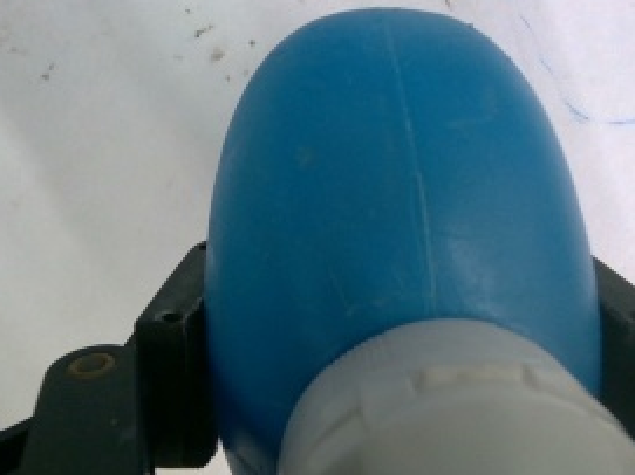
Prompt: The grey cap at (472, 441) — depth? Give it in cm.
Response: Approximately 4.6 cm

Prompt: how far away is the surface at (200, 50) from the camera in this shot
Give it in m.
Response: Approximately 0.206 m

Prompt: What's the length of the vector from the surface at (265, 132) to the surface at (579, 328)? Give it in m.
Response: Approximately 0.056 m

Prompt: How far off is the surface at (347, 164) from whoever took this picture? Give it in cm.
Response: Approximately 7.2 cm

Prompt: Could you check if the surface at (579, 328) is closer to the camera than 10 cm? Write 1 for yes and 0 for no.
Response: 1

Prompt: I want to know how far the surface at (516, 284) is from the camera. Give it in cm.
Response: Approximately 7.0 cm

